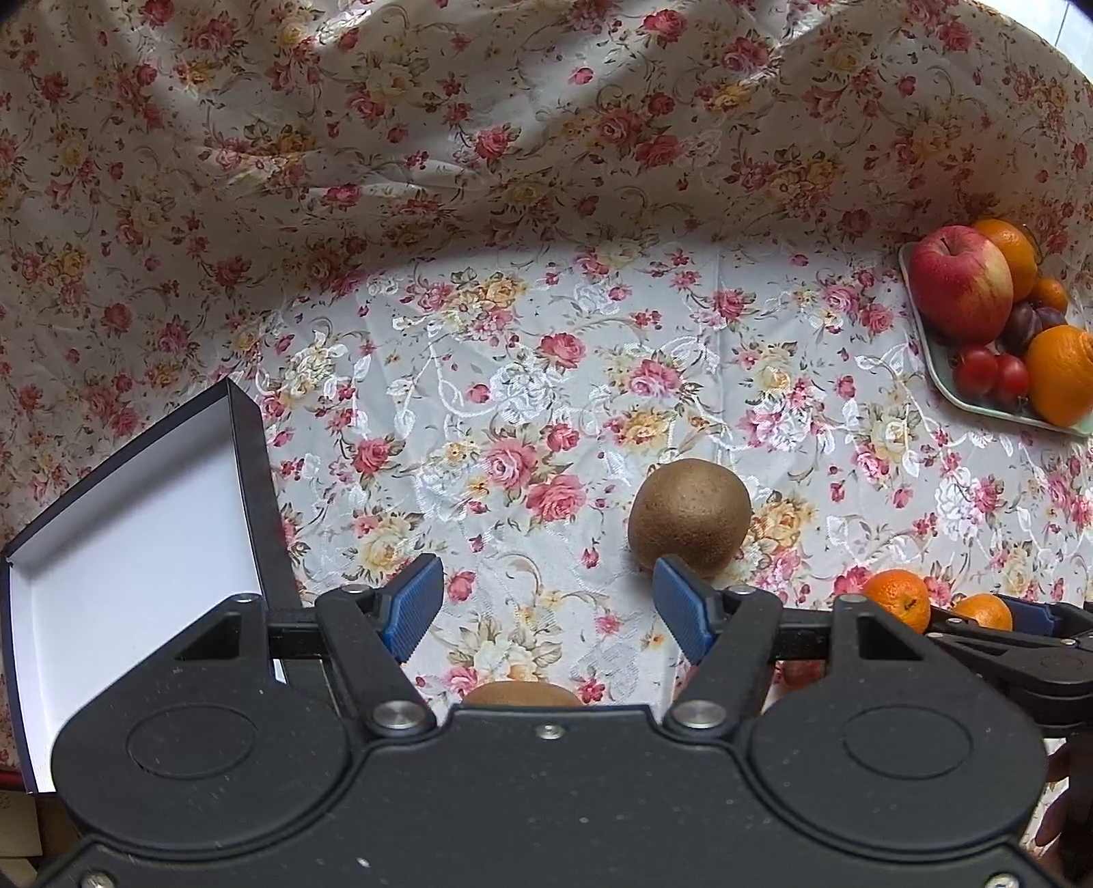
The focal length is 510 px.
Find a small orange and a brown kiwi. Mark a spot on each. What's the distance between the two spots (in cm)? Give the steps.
Small orange: pixel (901, 593), depth: about 18.6 cm
Brown kiwi: pixel (692, 510), depth: about 20.1 cm
Difference in the image plane: about 11.0 cm
Depth difference = 20.1 - 18.6 = 1.5 cm
Distance = sqrt(difference in the image plane^2 + depth difference^2) = sqrt(11.0^2 + 1.5^2) = 11.1 cm
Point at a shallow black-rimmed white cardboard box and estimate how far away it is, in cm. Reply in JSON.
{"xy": [172, 529], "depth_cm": 26.5}
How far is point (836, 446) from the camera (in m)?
0.248
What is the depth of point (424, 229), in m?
0.333
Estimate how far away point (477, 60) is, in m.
0.250
